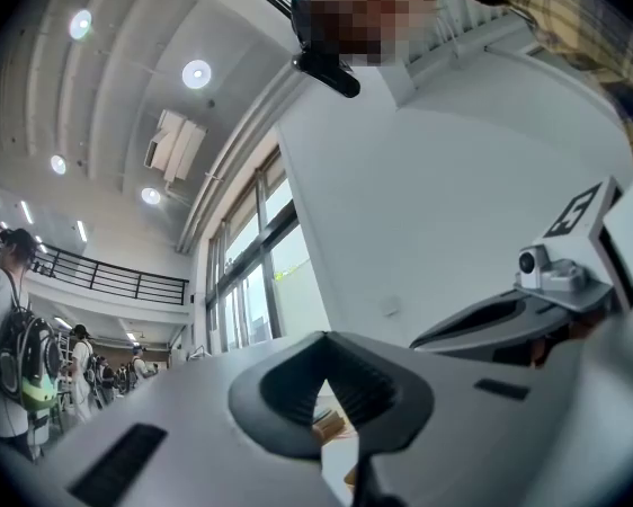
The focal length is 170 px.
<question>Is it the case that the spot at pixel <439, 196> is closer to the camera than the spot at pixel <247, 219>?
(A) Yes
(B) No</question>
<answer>A</answer>
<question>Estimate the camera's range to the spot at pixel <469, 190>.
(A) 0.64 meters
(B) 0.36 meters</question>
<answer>A</answer>
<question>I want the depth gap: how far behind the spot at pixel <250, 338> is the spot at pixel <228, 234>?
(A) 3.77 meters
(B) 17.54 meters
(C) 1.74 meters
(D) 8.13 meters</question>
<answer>C</answer>
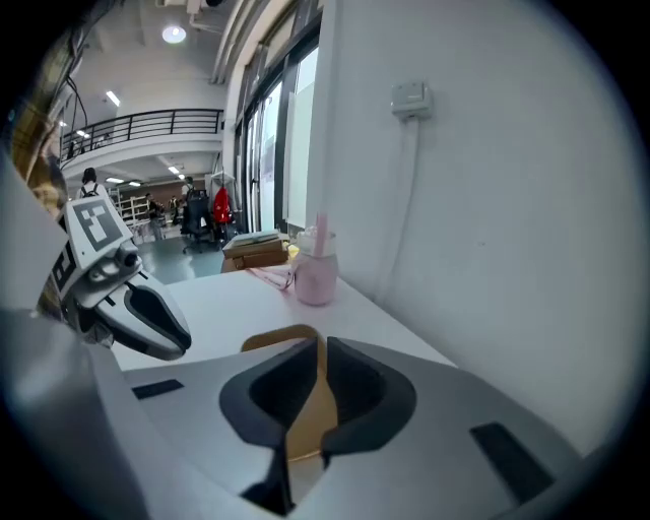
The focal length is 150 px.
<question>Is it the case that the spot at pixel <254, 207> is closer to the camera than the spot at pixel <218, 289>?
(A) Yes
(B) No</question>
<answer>B</answer>
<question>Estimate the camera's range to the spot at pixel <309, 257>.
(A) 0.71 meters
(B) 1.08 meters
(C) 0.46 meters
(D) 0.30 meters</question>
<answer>D</answer>
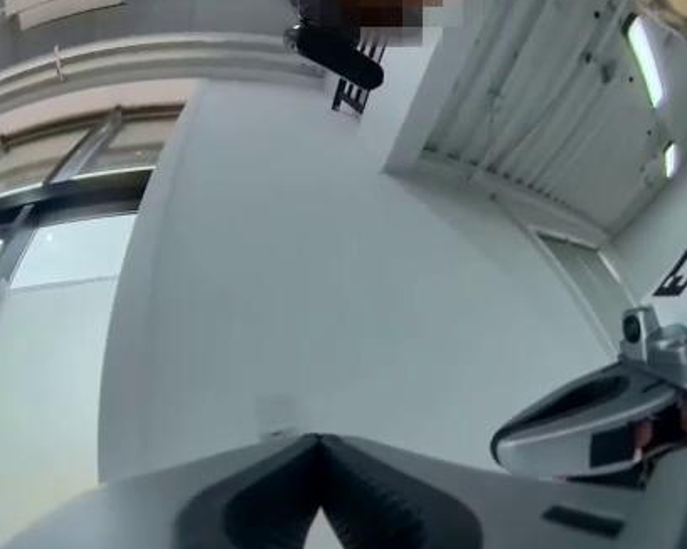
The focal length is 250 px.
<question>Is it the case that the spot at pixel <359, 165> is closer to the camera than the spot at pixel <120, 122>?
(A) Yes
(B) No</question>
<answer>A</answer>
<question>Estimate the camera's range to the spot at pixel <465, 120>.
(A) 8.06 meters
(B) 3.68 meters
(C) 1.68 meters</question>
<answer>C</answer>
